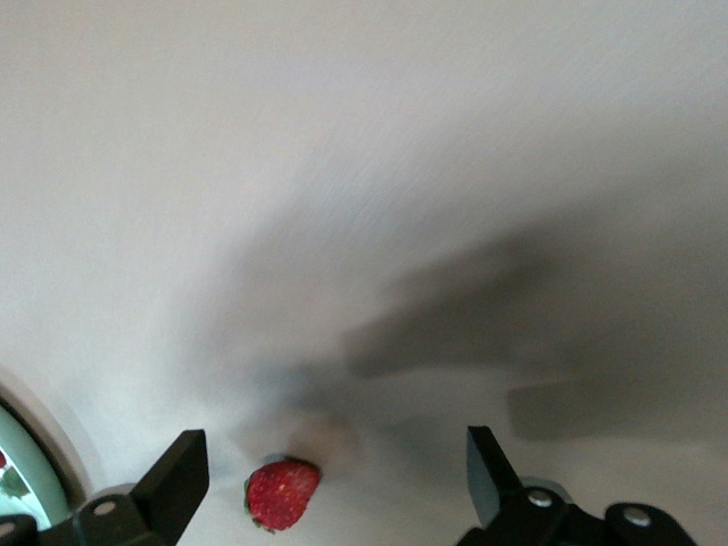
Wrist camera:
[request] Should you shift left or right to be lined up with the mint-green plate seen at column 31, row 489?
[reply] left
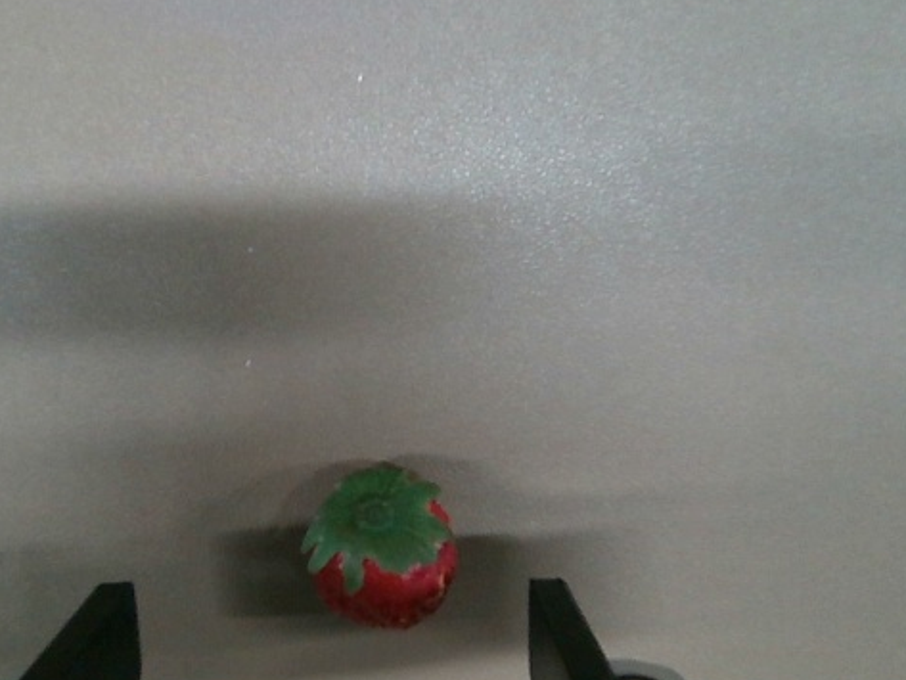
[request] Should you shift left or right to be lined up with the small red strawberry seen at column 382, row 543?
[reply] right
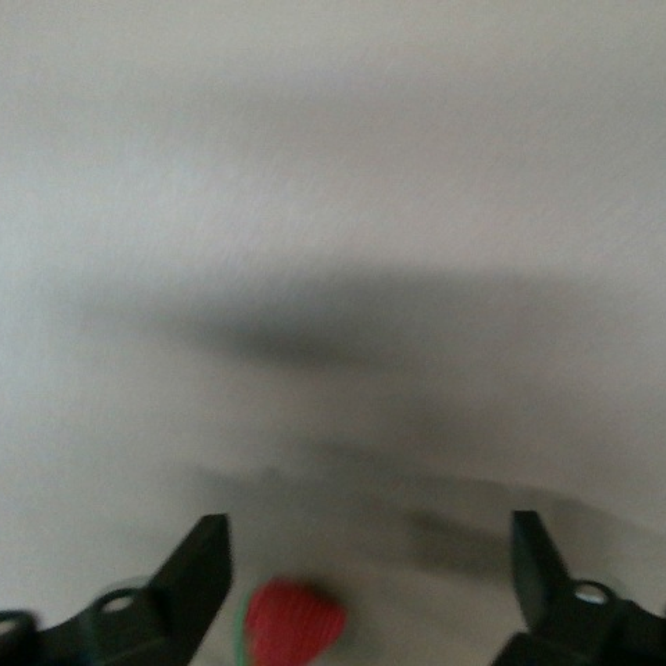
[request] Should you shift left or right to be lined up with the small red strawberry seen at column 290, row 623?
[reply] left
